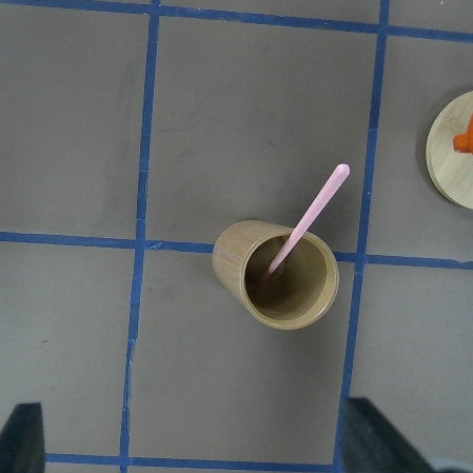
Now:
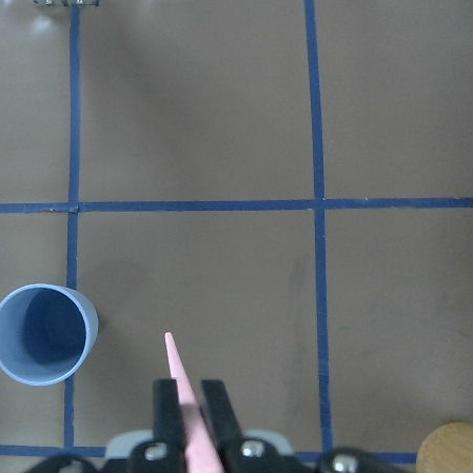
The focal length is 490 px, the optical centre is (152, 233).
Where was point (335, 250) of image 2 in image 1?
[165, 56]
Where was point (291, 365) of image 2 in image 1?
[115, 161]
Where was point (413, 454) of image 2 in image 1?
[212, 244]
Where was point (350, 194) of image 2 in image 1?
[184, 3]
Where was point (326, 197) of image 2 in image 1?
[161, 3]
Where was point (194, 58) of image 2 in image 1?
out of view
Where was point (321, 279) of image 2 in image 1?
[150, 84]
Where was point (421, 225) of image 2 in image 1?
[246, 40]
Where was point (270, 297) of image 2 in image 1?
[100, 97]
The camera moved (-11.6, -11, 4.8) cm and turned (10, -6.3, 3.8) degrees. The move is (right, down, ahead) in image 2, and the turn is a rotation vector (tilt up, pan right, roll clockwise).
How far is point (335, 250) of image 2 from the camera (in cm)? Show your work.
In image 1: (165, 56)
Lens distortion: small
Corrected for the turn = (165, 56) rotated by (-10, 6.3, -3.8) degrees = (209, 145)
Shift in x = 209 - 335 = -126 px
Pixels from centre = 209 - 152 = 57 px
Depth = (focal length * move right - pixels from centre * move ahead) / shift = (490 * (-11.6) - 57 * 4.8) / (-126) = (-5684 - 273.6) / (-126) = -5957.6 / (-126) = 47.3 cm
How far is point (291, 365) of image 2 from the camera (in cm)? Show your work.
In image 1: (115, 161)
Lens distortion: small
Corrected for the turn = (115, 161) rotated by (-10, 6.3, -3.8) degrees = (167, 248)
Shift in x = 167 - 291 = -124 px
Pixels from centre = 167 - 152 = 15 px
Depth = (focal length * move right - pixels from centre * move ahead) / shift = (490 * (-11.6) - 15 * 4.8) / (-124) = (-5684 - 72) / (-124) = -5756 / (-124) = 46.4 cm
